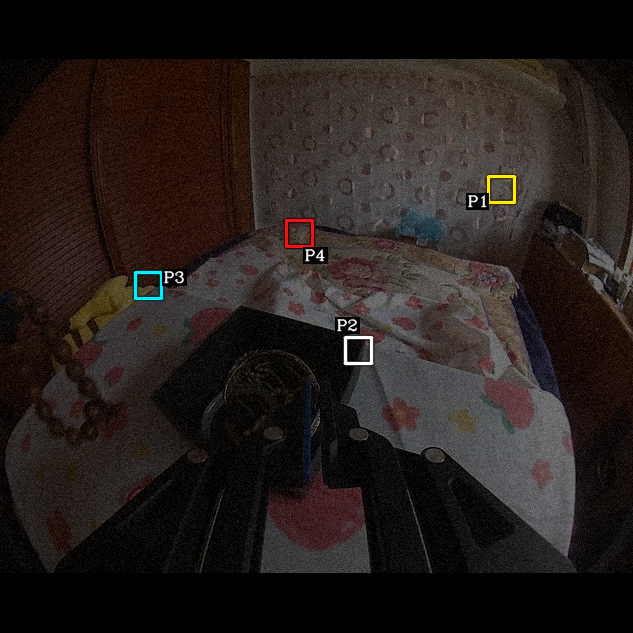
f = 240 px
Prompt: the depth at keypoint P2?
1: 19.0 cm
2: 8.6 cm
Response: 1

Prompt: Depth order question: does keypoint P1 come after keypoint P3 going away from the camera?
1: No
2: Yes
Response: 2

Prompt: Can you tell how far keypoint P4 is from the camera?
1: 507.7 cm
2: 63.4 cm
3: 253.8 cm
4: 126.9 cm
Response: 4

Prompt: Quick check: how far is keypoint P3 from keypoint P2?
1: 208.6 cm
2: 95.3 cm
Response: 2

